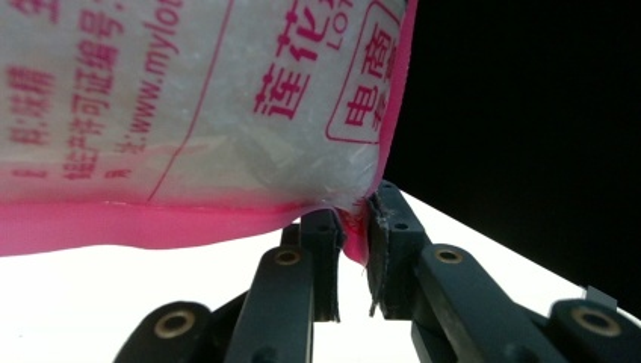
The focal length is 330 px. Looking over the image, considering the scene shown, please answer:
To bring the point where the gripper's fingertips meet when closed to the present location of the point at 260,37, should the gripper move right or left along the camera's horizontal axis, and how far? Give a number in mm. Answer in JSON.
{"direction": "left", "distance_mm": 20}

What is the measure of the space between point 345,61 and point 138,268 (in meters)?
0.19

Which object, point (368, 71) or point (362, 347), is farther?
point (362, 347)

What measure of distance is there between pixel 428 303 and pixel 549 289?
0.26m

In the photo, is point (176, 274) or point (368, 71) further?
point (176, 274)

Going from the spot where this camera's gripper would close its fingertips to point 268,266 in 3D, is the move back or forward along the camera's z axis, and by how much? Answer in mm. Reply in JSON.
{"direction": "back", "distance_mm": 46}

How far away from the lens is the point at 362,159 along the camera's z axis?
3.21 inches

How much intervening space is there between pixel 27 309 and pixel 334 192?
177 millimetres

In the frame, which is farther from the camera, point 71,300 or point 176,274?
point 176,274

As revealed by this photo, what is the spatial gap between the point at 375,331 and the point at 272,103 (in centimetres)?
17.0

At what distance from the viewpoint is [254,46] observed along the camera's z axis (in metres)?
0.06

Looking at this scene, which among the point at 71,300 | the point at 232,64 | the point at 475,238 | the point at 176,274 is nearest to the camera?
the point at 232,64

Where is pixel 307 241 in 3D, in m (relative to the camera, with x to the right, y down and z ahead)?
(-0.003, 0.014, 0.076)

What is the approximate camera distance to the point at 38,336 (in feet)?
0.49

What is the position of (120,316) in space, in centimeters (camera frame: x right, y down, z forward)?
(-10.3, 6.9, 16.7)

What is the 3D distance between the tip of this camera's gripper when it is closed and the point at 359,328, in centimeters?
11.2

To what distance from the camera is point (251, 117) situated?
0.06 meters

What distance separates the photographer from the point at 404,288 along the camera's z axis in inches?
3.08

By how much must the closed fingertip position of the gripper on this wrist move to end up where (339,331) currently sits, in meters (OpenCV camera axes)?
(0.001, 0.078, 0.073)

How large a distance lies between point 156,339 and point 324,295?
0.04m

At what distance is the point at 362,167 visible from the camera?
8.3 centimetres

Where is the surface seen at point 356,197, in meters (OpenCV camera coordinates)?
(0.009, 0.004, 0.087)

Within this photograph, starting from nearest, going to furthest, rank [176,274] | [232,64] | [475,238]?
[232,64] → [176,274] → [475,238]

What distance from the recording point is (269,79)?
6.0 cm

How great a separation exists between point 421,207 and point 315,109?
0.952ft

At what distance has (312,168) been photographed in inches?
3.01

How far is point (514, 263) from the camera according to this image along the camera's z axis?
0.928 ft
